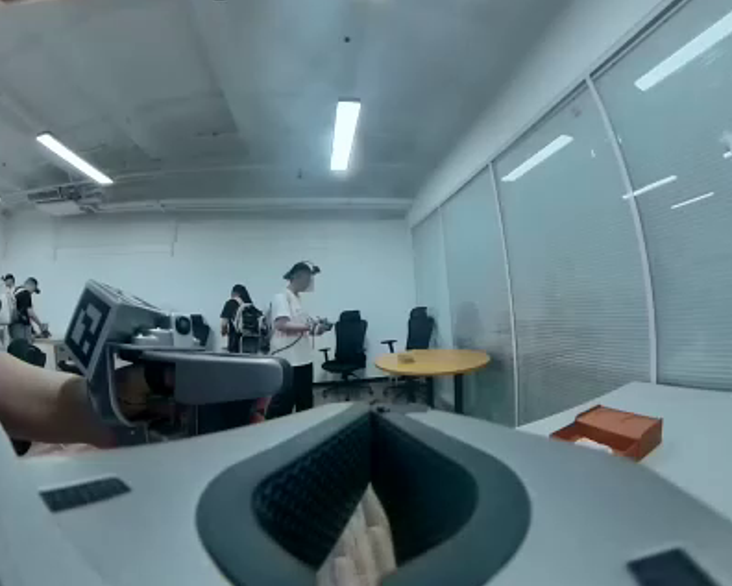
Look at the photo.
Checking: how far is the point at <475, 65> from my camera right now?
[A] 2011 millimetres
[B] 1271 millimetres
A
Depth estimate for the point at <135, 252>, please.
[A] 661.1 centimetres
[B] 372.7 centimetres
B
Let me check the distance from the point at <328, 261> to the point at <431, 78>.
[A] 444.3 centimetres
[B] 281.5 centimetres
B
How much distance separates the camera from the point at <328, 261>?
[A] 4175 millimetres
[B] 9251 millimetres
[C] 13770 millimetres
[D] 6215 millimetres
A
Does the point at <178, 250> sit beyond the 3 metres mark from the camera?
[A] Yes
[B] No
A
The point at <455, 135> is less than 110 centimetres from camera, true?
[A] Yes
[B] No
B
